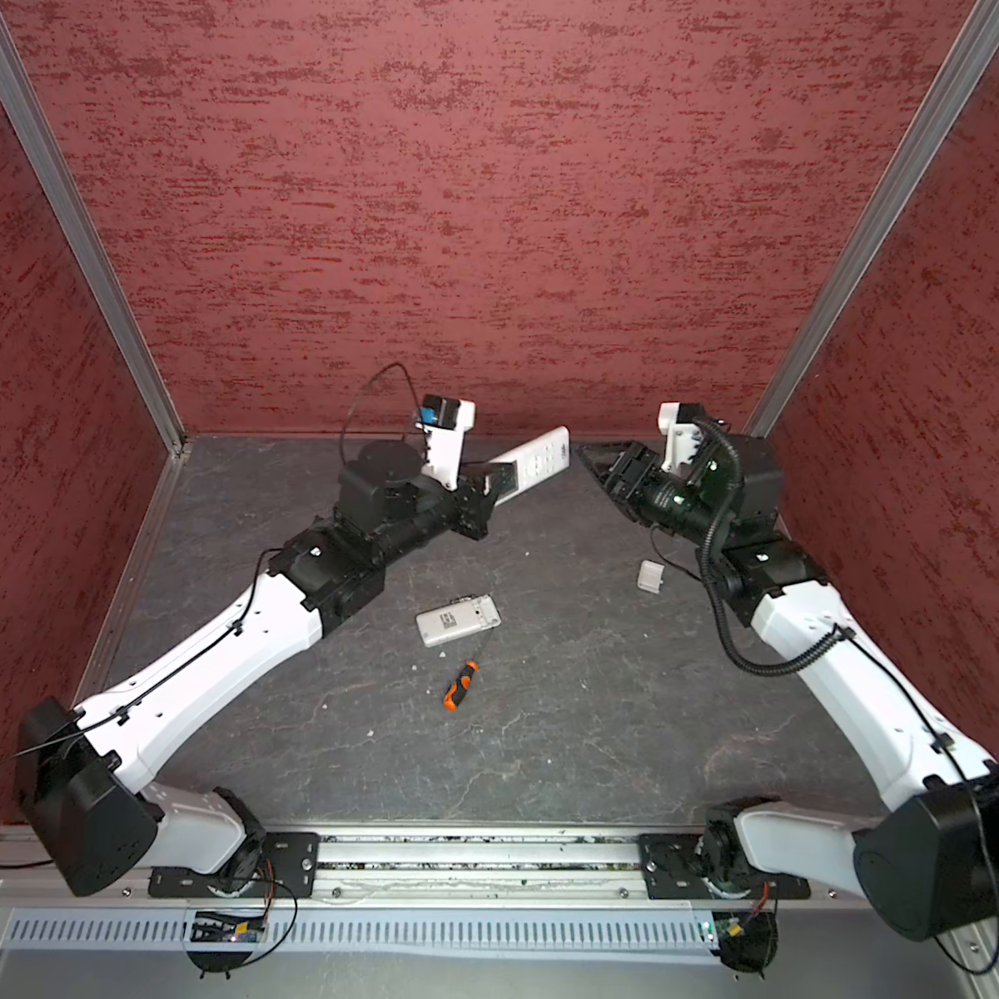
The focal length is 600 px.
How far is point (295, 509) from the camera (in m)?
1.126
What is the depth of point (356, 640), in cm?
95.4
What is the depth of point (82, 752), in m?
0.466
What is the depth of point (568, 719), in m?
0.877
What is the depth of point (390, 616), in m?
0.980
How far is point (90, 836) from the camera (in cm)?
40.0
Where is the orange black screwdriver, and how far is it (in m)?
(461, 684), 0.887 m
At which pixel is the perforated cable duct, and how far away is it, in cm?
(166, 930), 71.4 cm
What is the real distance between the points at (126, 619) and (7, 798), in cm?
28.5
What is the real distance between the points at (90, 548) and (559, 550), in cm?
78.3
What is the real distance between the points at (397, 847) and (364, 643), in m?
0.289
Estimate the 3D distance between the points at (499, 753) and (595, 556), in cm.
38.5
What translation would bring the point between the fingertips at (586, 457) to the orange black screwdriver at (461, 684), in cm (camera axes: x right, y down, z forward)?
-15.1, 32.6, 13.1
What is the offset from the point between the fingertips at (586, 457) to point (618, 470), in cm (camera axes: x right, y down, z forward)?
1.4, 2.0, -8.6
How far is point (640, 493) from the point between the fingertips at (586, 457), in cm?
10.3
